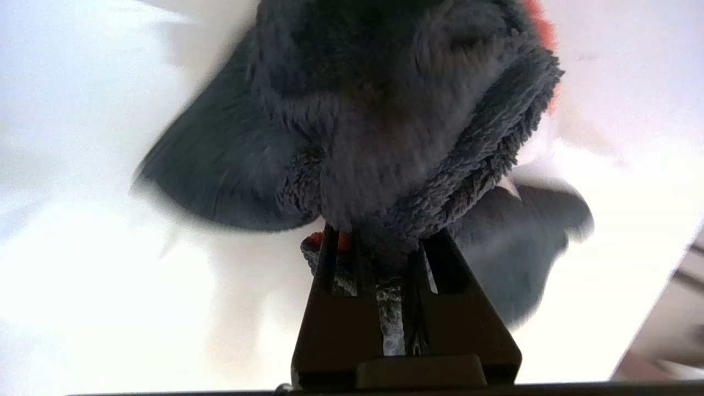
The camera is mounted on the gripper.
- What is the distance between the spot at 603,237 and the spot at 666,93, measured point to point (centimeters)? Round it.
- approx 9 centimeters
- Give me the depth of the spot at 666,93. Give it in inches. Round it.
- Maybe 7 inches.
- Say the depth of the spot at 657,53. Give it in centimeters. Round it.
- 16 centimeters.
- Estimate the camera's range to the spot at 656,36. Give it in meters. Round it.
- It's about 0.15 meters away.
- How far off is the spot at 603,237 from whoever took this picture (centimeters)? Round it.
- I'd say 22 centimeters.
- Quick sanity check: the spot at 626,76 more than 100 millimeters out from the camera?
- Yes.
